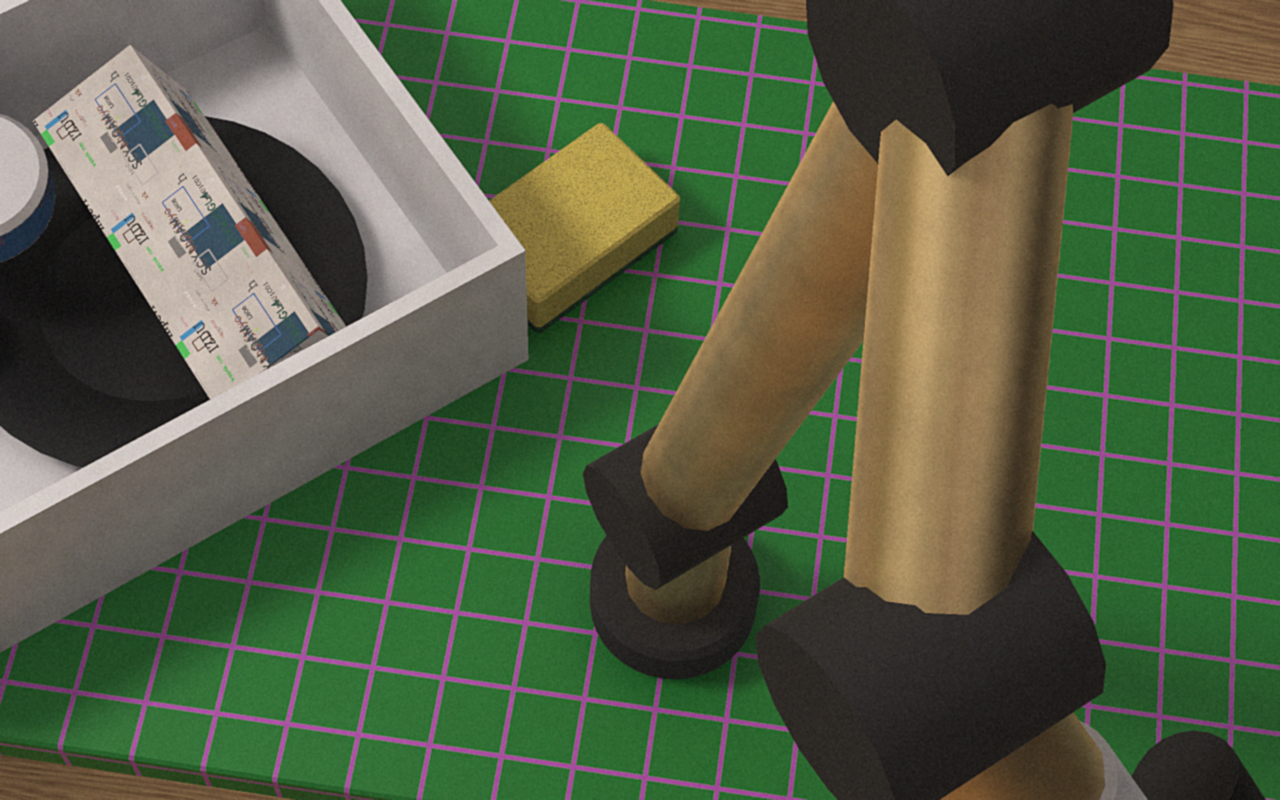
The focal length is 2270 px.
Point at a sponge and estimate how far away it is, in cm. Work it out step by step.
Location: (585, 221)
Opposite edges: (535, 168), (616, 277)
Size in the image = sqrt((616 - 535)^2 + (277 - 168)^2) = 136 px
Physical size: about 8.0 cm
Distance = focal length * physical size / size in the image = 2270 * 8.0 / 136 = 133.5 cm
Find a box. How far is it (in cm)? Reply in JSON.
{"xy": [186, 223], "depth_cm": 122.9}
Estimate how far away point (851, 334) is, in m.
0.82
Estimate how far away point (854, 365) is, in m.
1.32
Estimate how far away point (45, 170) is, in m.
1.25
